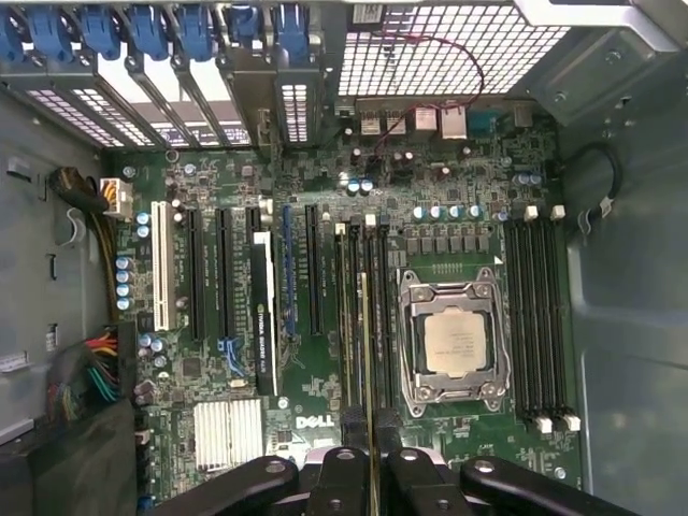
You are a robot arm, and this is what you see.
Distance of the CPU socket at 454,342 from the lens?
29.5 cm
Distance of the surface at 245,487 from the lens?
9.8 cm
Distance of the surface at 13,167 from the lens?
20.3 cm
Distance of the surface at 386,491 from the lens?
11.3 cm
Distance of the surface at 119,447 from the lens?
24.0 cm
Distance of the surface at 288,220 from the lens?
29.9 cm
